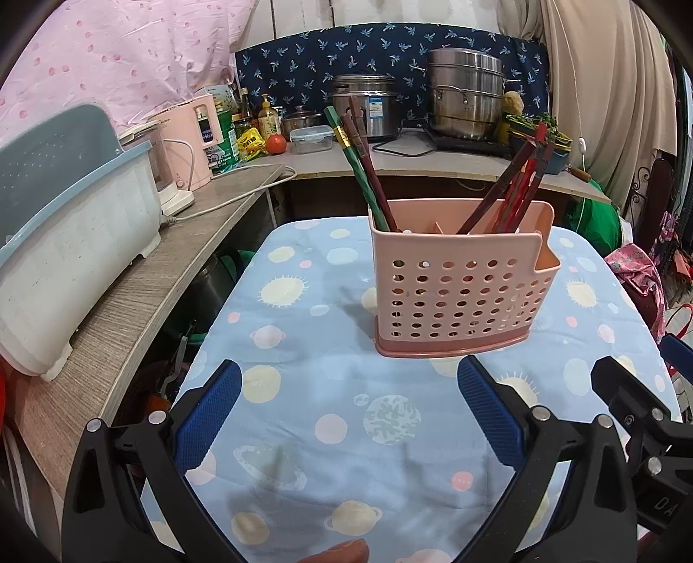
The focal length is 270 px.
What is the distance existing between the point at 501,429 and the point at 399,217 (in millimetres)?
195

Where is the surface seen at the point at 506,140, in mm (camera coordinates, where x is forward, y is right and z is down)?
(717, 558, -493)

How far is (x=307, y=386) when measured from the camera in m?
0.25

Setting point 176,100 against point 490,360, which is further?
point 176,100

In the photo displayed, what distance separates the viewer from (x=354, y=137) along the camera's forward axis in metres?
0.19

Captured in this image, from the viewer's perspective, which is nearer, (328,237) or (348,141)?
(348,141)

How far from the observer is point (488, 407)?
0.255ft

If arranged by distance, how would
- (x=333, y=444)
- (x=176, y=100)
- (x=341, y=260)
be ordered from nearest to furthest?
(x=333, y=444), (x=341, y=260), (x=176, y=100)

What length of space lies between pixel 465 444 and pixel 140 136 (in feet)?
2.32

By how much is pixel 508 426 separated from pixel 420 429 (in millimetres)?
167

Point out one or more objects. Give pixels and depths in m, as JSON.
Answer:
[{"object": "counter", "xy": [303, 347], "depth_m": 0.287}, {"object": "pink perforated utensil caddy", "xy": [464, 282], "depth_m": 0.199}]

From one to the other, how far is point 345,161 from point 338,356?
23.24 inches

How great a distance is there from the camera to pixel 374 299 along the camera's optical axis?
33.4cm

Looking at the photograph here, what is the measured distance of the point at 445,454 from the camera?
182 mm

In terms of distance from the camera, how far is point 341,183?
766 millimetres

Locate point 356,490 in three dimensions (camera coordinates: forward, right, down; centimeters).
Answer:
(16.8, 0.8, 17.2)

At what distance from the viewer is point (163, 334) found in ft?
1.75

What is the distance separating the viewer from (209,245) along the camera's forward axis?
1.182 feet
